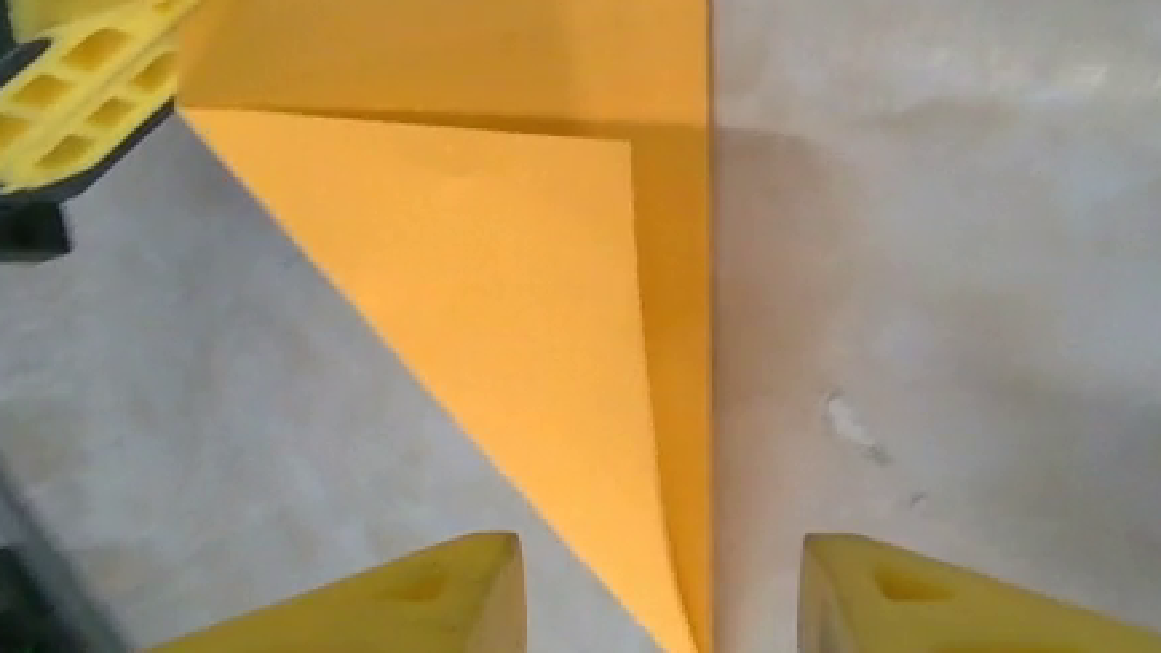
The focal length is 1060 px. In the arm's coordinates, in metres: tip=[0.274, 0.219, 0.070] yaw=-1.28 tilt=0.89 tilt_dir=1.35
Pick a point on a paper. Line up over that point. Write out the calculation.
Paper: at (450, 57)
Where the gripper would land: (1010, 440)
Gap right in the image ≈ -0.089 m
Gap up in the image ≈ 0.052 m
Image right, in the arm's axes = (cos(yaw), sin(yaw)) = (cos(-1.28), sin(-1.28)) = (0.287, -0.958)
Image up, in the arm's axes = (-sin(yaw), cos(yaw)) = (0.958, 0.287)
Move = gap right * image right + gap up * image up = -0.089 * (0.287, -0.958) + 0.052 * (0.958, 0.287) = (0.024, 0.100) m
New position = tip + move = (0.274, 0.219) + (0.024, 0.100) = (0.298, 0.319) m
Length of the move = sqrt(0.024^2 + 0.100^2) = 0.103 m
Already lined up (within 0.02 m)? 0.103 >= 0.02, so no
